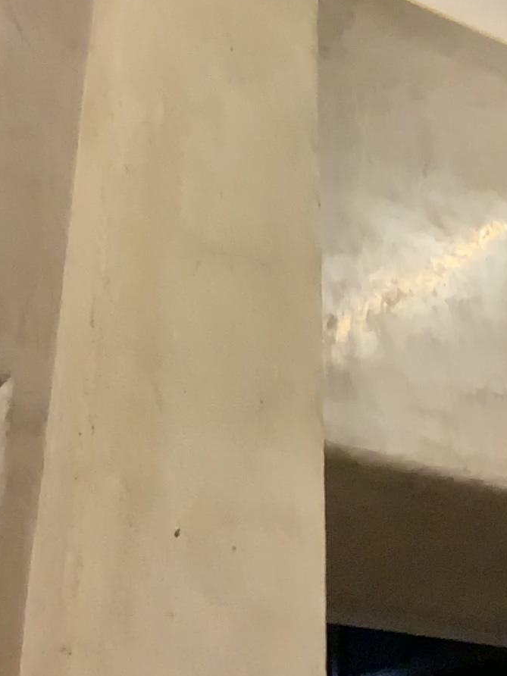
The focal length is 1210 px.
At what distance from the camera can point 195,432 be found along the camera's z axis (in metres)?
2.38

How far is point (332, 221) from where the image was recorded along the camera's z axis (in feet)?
9.93

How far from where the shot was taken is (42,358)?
2396 mm

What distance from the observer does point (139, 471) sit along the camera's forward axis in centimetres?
226

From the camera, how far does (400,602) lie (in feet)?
10.9

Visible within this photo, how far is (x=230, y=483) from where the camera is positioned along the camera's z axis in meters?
2.37

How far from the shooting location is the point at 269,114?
2.82 metres

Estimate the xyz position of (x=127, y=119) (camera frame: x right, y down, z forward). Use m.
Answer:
(-0.28, -0.48, 2.65)

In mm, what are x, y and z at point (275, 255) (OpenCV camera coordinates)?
(48, -182, 2662)

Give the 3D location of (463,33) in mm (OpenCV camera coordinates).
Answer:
(642, -931, 3615)

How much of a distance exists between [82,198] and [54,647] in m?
0.94

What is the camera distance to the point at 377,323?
2.99 m

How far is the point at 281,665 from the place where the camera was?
226 cm
